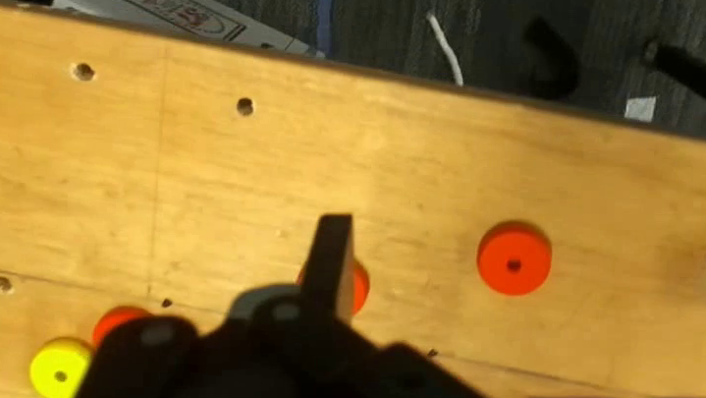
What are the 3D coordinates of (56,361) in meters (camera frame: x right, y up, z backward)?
(-0.162, -0.088, -0.419)

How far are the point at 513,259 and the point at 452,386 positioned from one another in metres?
0.28

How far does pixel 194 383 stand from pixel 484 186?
265 mm

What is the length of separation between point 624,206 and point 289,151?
0.17 m

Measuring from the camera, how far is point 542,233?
36.1 centimetres

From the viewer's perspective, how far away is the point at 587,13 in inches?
46.62

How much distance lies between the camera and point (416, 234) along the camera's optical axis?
0.37 meters

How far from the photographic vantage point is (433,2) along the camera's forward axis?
1.22m

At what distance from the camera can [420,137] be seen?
35.1cm

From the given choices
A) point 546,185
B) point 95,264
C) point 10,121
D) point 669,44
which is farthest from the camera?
point 669,44

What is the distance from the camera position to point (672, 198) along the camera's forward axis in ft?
1.13

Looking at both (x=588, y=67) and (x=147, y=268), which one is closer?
(x=147, y=268)

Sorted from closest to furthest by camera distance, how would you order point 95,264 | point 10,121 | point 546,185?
point 546,185, point 10,121, point 95,264

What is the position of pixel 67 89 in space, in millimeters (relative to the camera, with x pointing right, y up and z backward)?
(-141, 54, -366)

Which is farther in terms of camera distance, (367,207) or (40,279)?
(40,279)

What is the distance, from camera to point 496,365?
394mm

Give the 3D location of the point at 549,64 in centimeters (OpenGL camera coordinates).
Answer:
(34.5, 23.6, -122.8)

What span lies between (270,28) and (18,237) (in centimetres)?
90.2

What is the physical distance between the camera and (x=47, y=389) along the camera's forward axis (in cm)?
42.6

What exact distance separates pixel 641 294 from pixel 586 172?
74 millimetres

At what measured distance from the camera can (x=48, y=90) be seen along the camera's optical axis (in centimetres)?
36.8

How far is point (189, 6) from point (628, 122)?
93.4 cm
